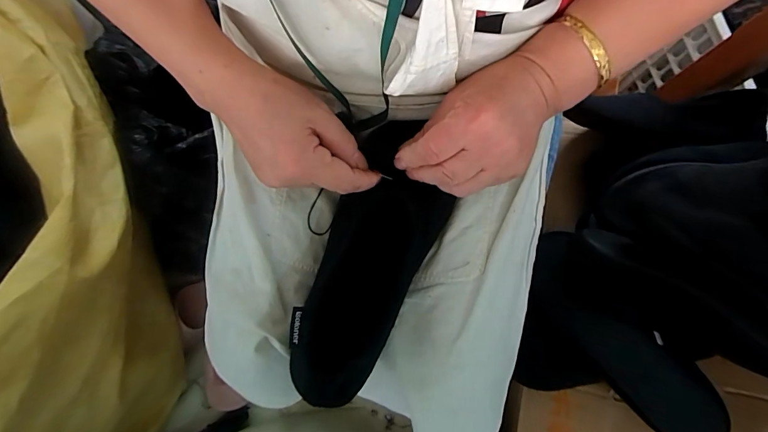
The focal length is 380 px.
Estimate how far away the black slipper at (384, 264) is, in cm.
32.4
